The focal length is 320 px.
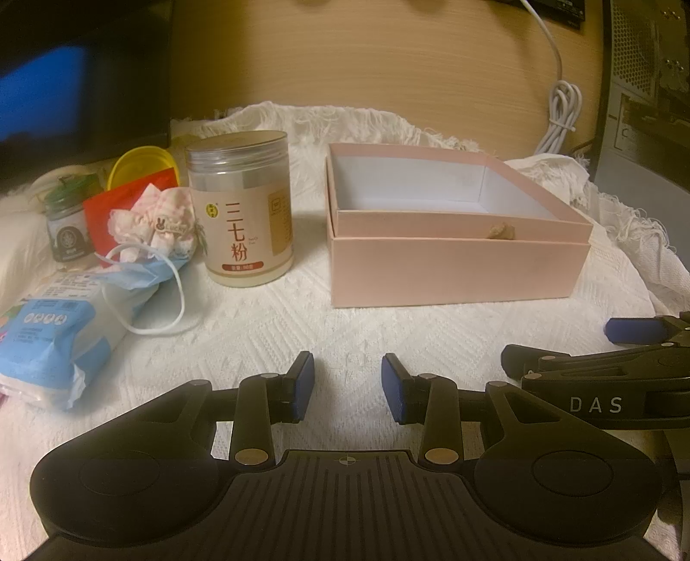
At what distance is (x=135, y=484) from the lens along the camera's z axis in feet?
0.144

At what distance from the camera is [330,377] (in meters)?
0.162

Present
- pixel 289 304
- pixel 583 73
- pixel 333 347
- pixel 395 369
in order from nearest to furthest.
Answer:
pixel 395 369, pixel 333 347, pixel 289 304, pixel 583 73

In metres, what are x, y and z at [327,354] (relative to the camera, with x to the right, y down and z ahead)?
(-0.011, 0.038, 0.176)

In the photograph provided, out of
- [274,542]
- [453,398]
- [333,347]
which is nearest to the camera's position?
[274,542]

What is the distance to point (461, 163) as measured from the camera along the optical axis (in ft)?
1.130

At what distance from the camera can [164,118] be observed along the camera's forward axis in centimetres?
26.9

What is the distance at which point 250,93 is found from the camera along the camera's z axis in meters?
0.375

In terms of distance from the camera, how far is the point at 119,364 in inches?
6.07

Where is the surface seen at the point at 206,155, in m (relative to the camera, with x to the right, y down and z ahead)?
(-0.085, -0.078, 0.172)

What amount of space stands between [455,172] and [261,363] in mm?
304

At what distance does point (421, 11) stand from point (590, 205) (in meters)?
0.330

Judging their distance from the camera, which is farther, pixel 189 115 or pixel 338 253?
pixel 189 115

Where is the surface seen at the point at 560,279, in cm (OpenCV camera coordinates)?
(16.2, -0.4, 21.0)

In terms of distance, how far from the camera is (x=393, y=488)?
5.2 cm

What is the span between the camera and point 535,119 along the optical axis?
0.366 m

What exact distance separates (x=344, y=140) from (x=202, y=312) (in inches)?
10.43

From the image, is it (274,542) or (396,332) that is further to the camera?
(396,332)

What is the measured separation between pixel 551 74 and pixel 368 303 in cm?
43.4

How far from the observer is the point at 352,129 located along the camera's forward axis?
35.2cm

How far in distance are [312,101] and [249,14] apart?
165mm

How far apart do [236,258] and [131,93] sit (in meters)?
0.256
